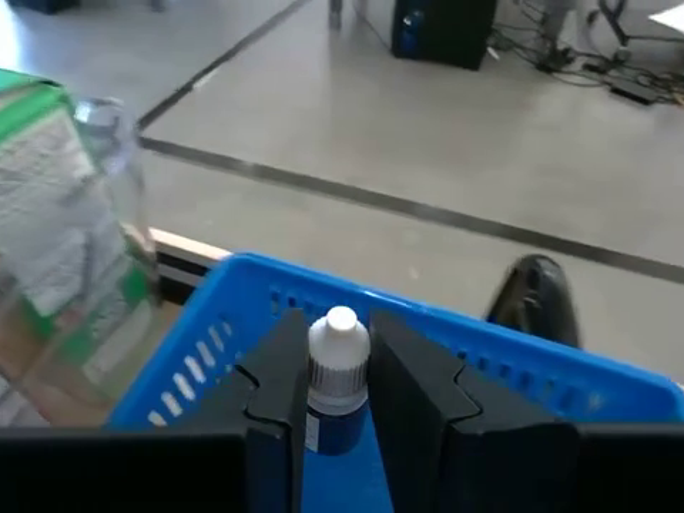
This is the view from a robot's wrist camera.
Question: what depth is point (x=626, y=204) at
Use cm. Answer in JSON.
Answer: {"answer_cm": 170.9}

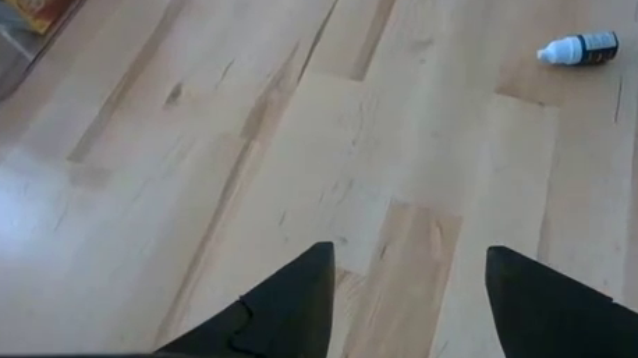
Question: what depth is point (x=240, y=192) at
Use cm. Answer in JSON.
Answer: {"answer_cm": 28.8}

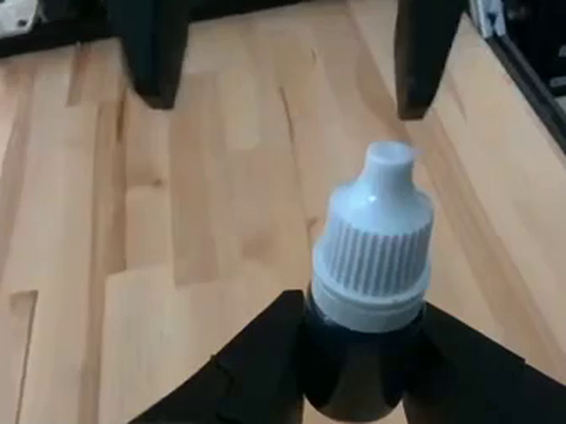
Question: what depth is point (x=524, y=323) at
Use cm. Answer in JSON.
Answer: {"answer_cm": 29.5}

